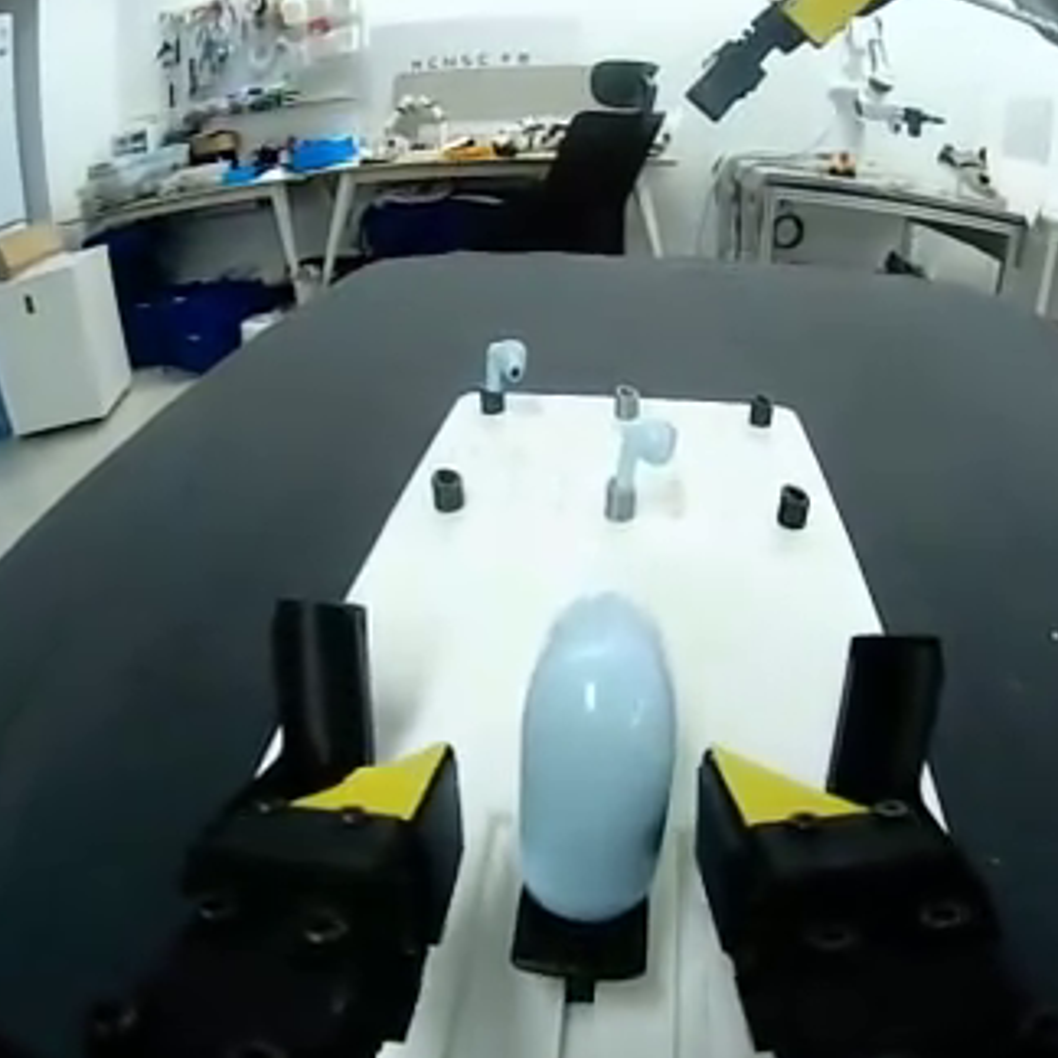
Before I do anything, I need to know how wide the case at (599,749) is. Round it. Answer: 2 cm
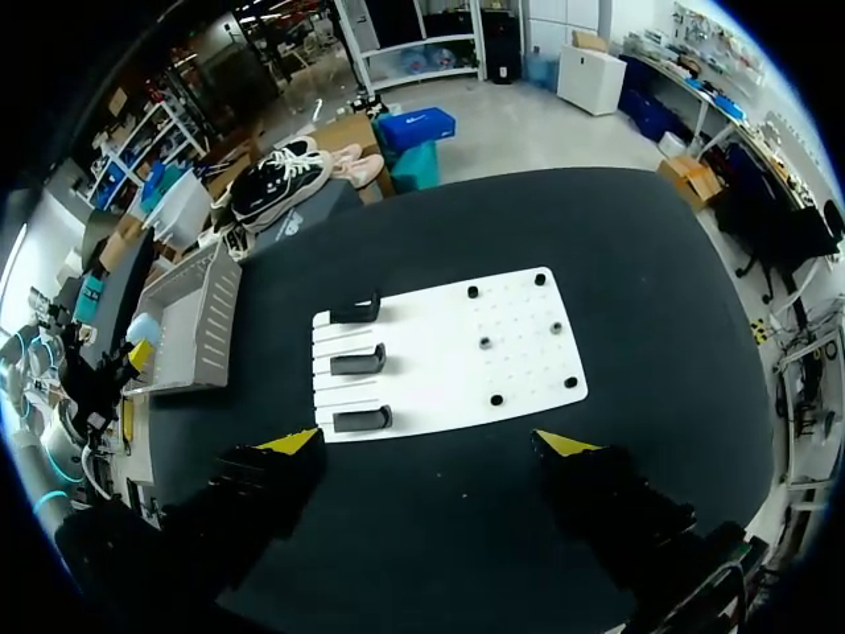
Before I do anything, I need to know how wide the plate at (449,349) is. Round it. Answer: 16 cm
